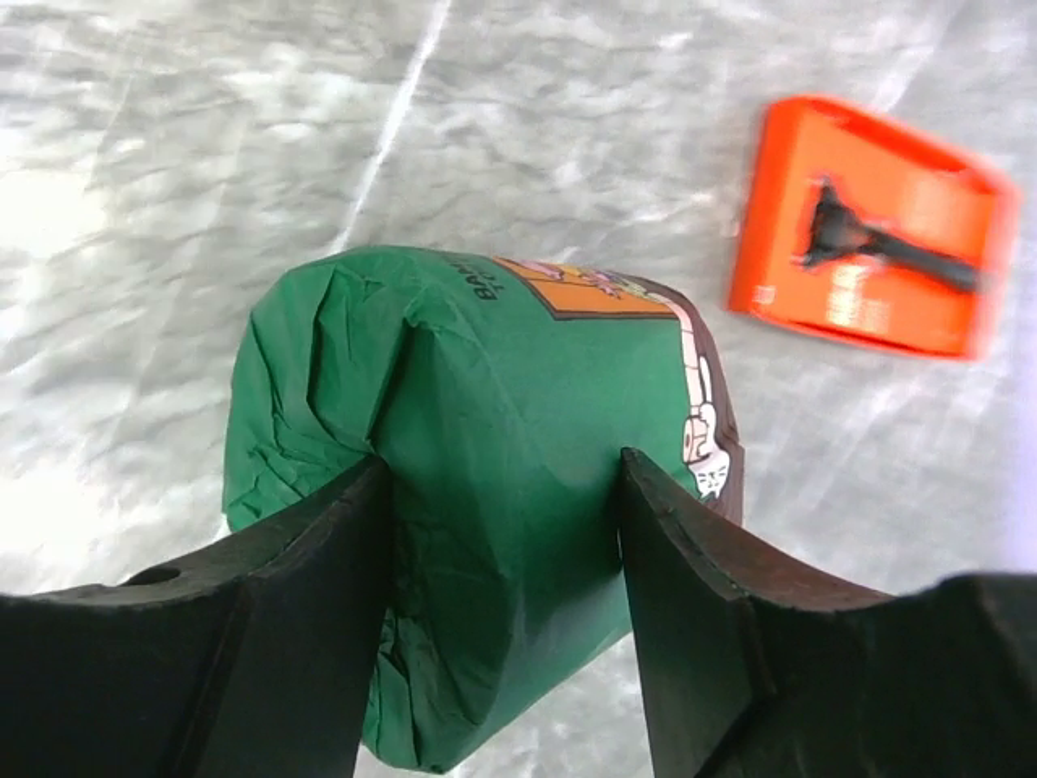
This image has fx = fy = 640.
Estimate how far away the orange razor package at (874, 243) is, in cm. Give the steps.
Physical span ≈ 10.7 cm
Opposite edges: (852, 342), (901, 125)
Apparent span = √((901 − 852)² + (342 − 125)²) = 222 px
Distance from the camera = focal length × physical span / apparent span = 640 × 10.7 / 222 = 30.8 cm
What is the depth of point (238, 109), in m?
0.203
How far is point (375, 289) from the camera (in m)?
0.127
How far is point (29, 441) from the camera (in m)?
0.190
